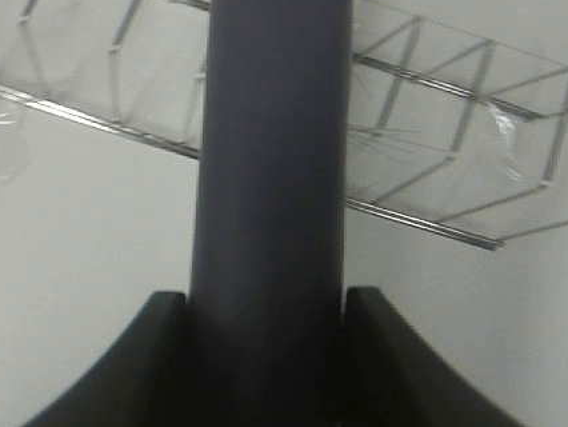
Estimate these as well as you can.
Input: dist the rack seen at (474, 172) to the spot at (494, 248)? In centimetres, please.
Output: 4 cm
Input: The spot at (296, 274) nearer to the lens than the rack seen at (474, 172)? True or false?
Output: true
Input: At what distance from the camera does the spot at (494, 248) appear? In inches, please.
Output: 15 in
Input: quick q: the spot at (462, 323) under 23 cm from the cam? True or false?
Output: false
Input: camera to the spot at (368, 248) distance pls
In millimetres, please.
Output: 371 mm
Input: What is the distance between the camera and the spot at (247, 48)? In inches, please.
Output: 4 in
